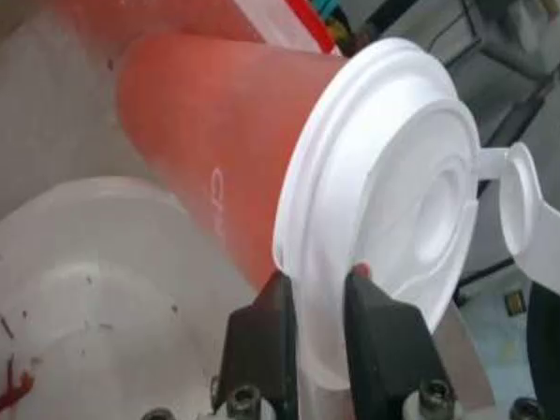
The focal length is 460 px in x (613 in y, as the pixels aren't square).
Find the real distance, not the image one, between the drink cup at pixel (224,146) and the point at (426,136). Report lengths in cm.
7.4 centimetres.
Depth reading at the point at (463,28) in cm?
164.9 centimetres.
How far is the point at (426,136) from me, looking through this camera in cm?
14.0 centimetres.
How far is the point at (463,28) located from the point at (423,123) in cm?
169.3 centimetres.
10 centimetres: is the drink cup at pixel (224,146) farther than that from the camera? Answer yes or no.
Yes.
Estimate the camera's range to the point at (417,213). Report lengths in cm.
15.4 centimetres.
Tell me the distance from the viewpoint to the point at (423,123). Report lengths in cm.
13.6 centimetres.
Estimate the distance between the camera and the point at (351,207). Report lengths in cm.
12.6 centimetres.
